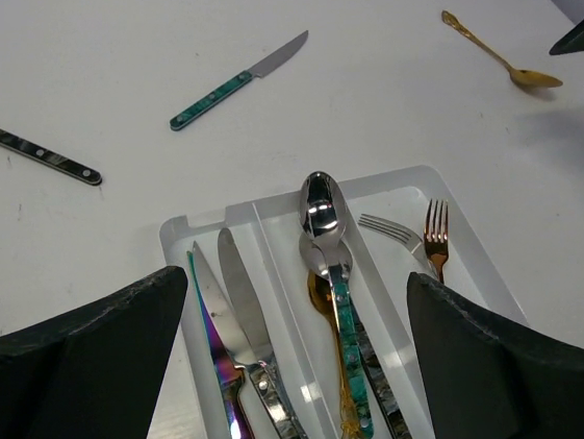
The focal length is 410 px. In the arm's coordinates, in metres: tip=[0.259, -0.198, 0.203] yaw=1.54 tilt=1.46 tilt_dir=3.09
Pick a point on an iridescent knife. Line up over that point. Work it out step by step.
Iridescent knife: at (230, 376)
Spot straight below the gripper: (250, 389)
Error right in the picture: about -0.016 m
Error up in the picture: about 0.008 m
Picture right, in the arm's axes = (cos(yaw), sin(yaw)) = (cos(1.54), sin(1.54)) = (0.031, 1.000)
Picture up, in the arm's axes = (-sin(yaw), cos(yaw)) = (-1.000, 0.031)
Move = error right * picture right + error up * picture up = -0.016 * (0.031, 1.000) + 0.008 * (-1.000, 0.031) = (-0.008, -0.016) m
New position = tip + move = (0.259, -0.198) + (-0.008, -0.016) = (0.251, -0.214) m
Length of the move = sqrt((-0.008)^2 + (-0.016)^2) = 0.018 m
Lined up to begin with (within 0.02 m)? 0.018 < 0.02, so yes
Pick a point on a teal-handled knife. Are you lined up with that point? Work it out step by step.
Teal-handled knife: at (285, 52)
Spot straight below the gripper: (250, 389)
Error right in the picture: about 0.004 m
Error up in the picture: about 0.388 m
Picture right, in the arm's axes = (cos(yaw), sin(yaw)) = (cos(1.54), sin(1.54)) = (0.031, 1.000)
Picture up, in the arm's axes = (-sin(yaw), cos(yaw)) = (-1.000, 0.031)
Move = error right * picture right + error up * picture up = 0.004 * (0.031, 1.000) + 0.388 * (-1.000, 0.031) = (-0.388, 0.016) m
New position = tip + move = (0.259, -0.198) + (-0.388, 0.016) = (-0.129, -0.182) m
Length of the move = sqrt((-0.388)^2 + 0.016^2) = 0.388 m
Lined up (within 0.02 m)? 0.388 >= 0.02, so no
